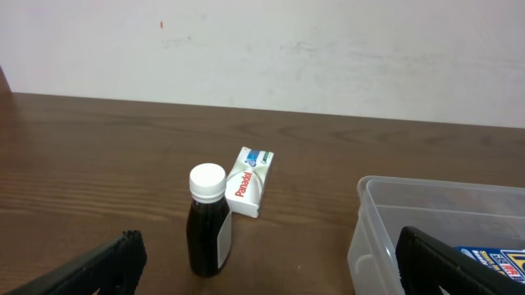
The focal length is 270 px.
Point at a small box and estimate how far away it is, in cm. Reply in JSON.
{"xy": [250, 170], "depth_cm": 36.7}
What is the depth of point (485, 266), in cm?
6.5
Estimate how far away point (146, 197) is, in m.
0.35
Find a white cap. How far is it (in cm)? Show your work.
Position in the image: (207, 174)
Endpoints: (207, 163), (207, 202)
Size in pixels = 202 - 163 = 39 px
Real size ≈ 3.4 cm
Distance = focal length · real size / size in pixels = 270 · 3.4 / 39 = 23.5 cm
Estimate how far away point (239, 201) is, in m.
0.32
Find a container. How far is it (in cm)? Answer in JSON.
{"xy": [469, 214], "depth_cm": 26.6}
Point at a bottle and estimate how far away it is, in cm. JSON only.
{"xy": [208, 225], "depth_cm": 22.4}
